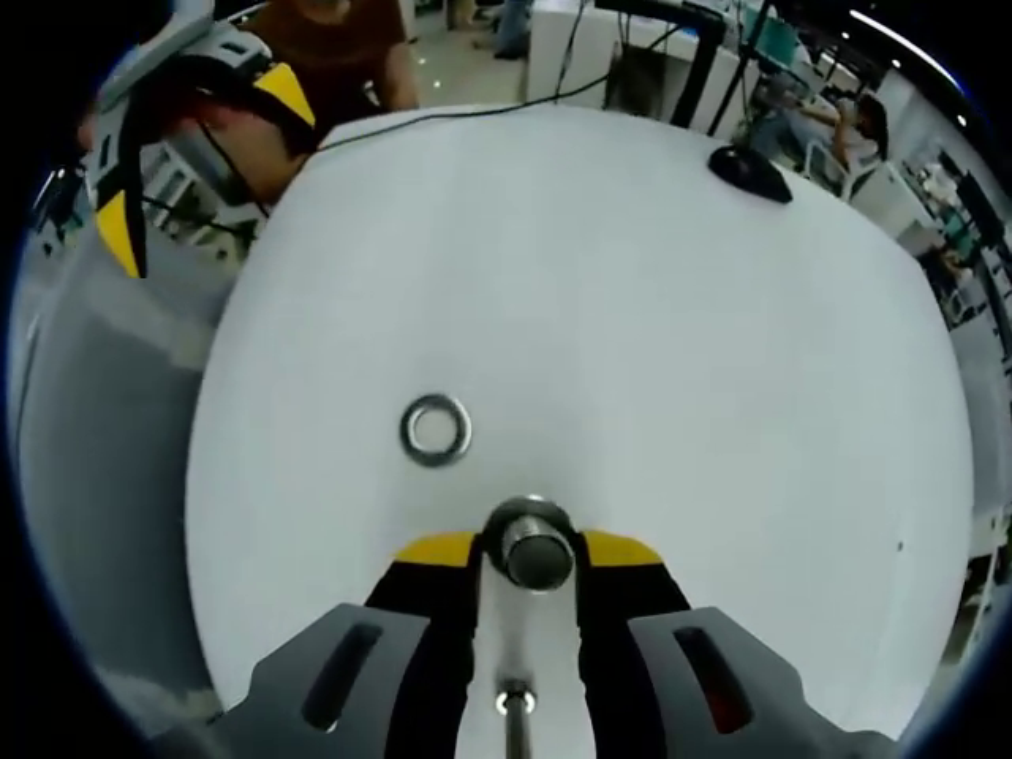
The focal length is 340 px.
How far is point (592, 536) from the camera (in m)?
0.097
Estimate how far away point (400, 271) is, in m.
0.190
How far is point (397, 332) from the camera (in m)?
0.176
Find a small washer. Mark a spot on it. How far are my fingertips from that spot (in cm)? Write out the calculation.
Where the fingertips would meet: at (528, 540), depth ≈ 12.5 cm
Small washer: at (434, 402), depth ≈ 16.3 cm
Ahead = object depth - fingertip depth = 16.3 - 12.5 = 3.8 cm
Right of the fingertips ≈ -4.6 cm
Down from the fingertips ≈ -5.4 cm
Distance = √(ahead² + right² + down²) = √(3.8² + (-4.6)² + (-5.4)²) = 8.0 cm
